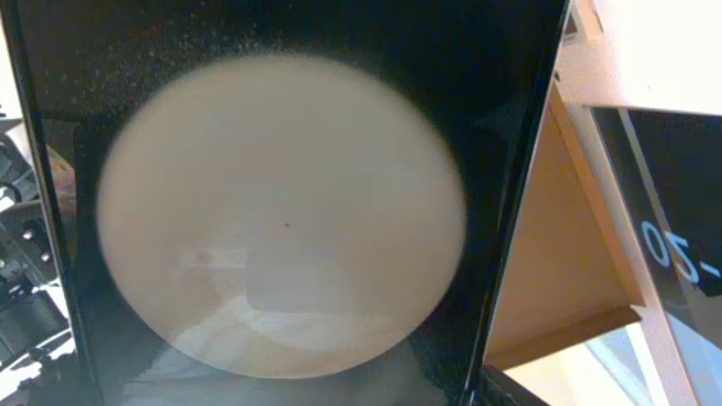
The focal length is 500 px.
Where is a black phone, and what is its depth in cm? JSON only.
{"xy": [431, 14], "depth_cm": 6.6}
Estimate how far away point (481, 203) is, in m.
0.07
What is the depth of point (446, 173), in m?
0.07
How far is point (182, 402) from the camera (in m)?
0.09
